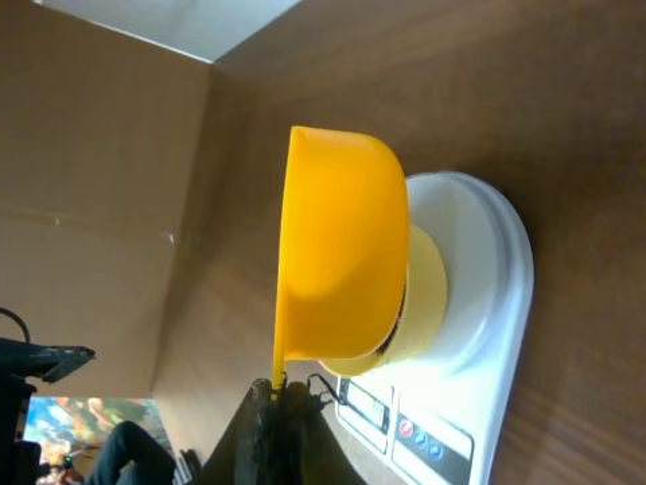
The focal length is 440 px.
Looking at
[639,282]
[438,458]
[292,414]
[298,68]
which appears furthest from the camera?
[298,68]

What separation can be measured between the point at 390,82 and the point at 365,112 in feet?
0.135

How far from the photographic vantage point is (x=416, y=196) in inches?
12.52

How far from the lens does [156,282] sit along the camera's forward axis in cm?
99.7

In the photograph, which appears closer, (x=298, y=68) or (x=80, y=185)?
(x=298, y=68)

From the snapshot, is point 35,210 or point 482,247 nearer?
point 482,247

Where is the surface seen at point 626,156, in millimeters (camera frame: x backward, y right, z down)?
(-247, 162, -46)

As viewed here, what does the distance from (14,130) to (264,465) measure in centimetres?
97.4

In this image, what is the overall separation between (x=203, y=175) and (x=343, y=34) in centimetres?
48.7

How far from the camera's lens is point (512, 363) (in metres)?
0.267

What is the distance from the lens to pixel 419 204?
0.314 m

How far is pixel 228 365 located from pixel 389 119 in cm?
43.0

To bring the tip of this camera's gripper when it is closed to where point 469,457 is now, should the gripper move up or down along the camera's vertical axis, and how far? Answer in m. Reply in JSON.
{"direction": "down", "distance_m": 0.096}

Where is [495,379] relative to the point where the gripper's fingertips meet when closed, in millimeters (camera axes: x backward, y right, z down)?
(-171, 110, 45)

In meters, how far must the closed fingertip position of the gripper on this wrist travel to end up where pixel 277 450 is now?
0.024

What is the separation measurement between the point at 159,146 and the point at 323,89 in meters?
0.549

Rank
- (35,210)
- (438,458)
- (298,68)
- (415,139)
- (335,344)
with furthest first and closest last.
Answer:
(35,210) > (298,68) > (415,139) > (438,458) > (335,344)

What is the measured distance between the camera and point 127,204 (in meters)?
0.930

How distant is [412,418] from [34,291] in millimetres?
868

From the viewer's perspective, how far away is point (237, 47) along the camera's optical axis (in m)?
0.836

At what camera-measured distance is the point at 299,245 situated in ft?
0.307

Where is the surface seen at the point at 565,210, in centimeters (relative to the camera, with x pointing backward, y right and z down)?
(-27.0, 14.2, -1.9)

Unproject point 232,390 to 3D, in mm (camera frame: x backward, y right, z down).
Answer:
(-626, -133, 214)

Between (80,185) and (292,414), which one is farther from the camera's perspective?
(80,185)

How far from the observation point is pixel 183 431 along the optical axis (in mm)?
772

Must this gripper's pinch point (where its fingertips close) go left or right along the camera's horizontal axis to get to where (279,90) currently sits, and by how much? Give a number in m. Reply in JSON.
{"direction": "left", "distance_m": 0.057}

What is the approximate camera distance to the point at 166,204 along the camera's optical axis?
3.194ft
